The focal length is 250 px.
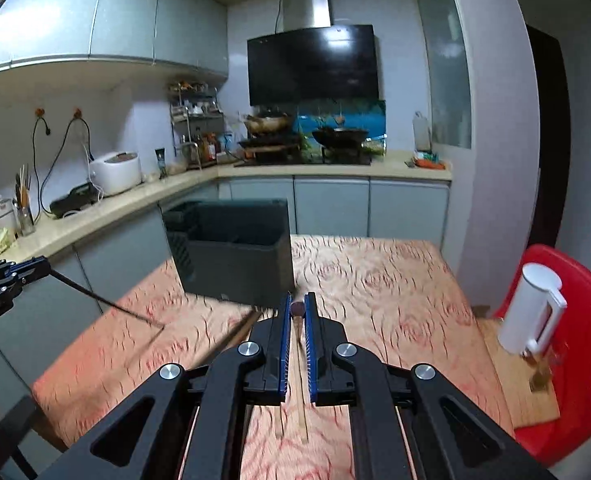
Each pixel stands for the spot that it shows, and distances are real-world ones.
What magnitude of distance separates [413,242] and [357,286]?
245 mm

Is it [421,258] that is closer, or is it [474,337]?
[474,337]

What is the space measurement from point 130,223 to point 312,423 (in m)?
0.902

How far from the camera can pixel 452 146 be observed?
36.82 inches

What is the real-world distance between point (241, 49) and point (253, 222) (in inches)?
70.59

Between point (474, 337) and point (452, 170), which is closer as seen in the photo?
point (474, 337)

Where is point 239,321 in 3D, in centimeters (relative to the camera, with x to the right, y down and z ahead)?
(-8.8, 12.8, 37.5)

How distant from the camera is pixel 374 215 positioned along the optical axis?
1.153 m

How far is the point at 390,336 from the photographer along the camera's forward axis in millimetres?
320

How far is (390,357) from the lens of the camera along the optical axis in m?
0.286

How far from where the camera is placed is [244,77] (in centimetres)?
155.0

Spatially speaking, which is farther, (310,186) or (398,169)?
(310,186)

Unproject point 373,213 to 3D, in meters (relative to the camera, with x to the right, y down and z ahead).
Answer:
(0.368, -0.128, 1.151)

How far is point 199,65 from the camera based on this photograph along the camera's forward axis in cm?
125.0

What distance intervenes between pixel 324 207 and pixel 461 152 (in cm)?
69.2

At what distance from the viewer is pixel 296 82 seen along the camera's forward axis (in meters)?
1.376

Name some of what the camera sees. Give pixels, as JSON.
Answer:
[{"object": "dark chopstick", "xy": [103, 300]}, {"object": "red chair", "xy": [586, 339]}]

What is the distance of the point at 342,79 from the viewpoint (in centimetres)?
129.7
